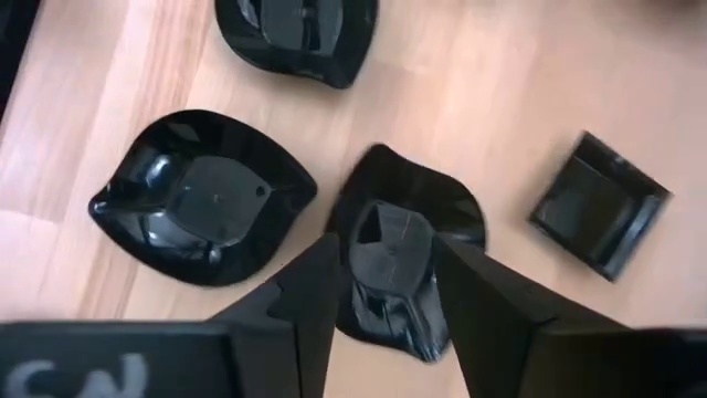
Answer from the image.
Q: Were the photo reflected across its horizontal midline, where would the small square plate at pixel 598,209 end up, right or left?
A: right
Q: In normalised coordinates running from -1 at the left edge to +1 at the right edge, is the small square plate at pixel 598,209's horizontal coordinate positive or negative?
A: positive
Q: Is a left pan the correct fix for the glossy black dish at pixel 202,199 being off-centre?
A: yes
